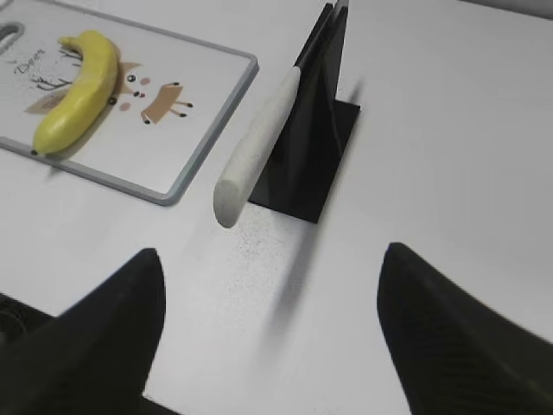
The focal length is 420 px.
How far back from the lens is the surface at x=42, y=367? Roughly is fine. 7 centimetres.
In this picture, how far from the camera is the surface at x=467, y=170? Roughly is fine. 42 centimetres.
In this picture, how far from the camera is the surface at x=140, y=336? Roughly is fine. 10 centimetres.
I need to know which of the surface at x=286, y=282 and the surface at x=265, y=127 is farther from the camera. The surface at x=286, y=282.
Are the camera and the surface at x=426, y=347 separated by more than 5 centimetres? Yes.
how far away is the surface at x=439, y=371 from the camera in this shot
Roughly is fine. 8 centimetres.
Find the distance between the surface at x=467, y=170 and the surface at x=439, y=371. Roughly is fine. 38 centimetres.
